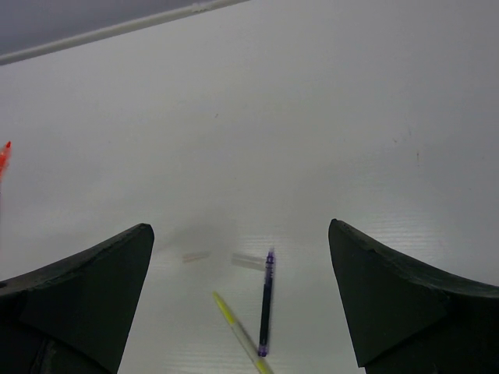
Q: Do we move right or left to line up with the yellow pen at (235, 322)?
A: left
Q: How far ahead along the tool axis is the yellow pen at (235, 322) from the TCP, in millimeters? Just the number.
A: 30
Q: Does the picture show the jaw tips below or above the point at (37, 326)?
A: above
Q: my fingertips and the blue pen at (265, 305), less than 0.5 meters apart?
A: yep
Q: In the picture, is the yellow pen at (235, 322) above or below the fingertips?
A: below
